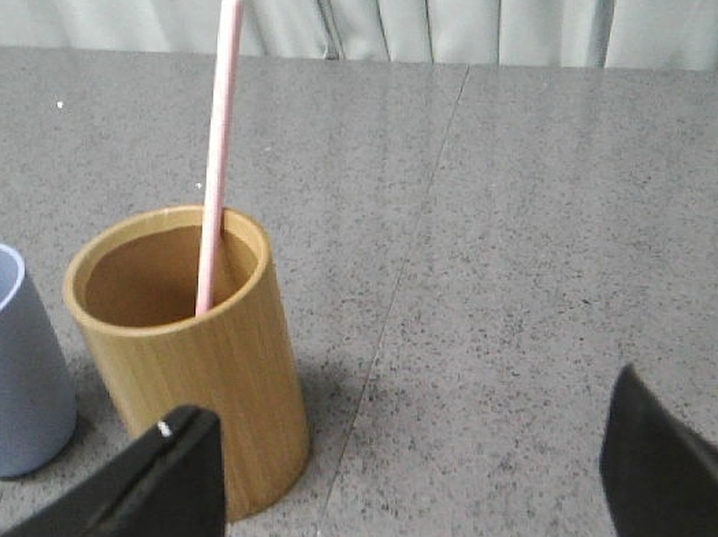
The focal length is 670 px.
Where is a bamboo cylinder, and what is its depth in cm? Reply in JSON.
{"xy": [224, 361], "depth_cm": 26.6}
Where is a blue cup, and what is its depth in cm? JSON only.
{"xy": [18, 392], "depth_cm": 32.2}
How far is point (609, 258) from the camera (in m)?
0.46
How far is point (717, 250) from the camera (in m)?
0.46
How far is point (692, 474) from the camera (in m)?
0.09
